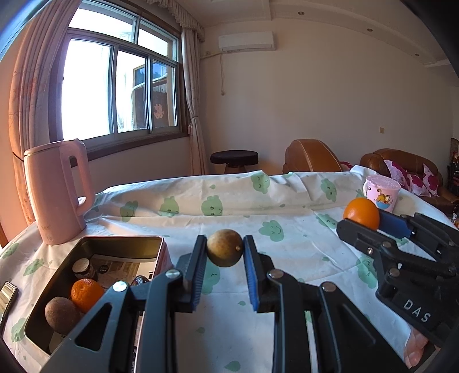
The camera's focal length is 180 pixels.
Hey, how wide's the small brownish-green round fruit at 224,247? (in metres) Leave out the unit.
0.023
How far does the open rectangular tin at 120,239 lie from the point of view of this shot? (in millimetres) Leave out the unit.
218
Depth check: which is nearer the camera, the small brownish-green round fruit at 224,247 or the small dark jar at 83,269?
small brownish-green round fruit
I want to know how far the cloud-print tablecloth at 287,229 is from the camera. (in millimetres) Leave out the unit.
303
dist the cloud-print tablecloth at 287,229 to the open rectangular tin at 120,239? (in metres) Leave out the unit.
0.280
